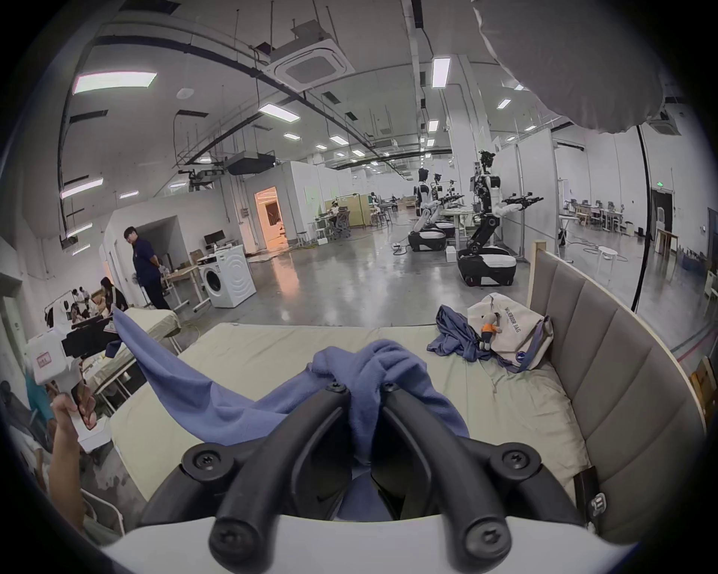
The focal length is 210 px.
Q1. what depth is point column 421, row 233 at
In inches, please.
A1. 150.6 in

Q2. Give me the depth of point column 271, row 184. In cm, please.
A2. 657.5 cm

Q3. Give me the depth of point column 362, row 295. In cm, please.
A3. 262.3 cm

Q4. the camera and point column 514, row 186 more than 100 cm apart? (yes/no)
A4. Yes

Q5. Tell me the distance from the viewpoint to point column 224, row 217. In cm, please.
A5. 672.9 cm

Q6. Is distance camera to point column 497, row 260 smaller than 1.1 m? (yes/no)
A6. No

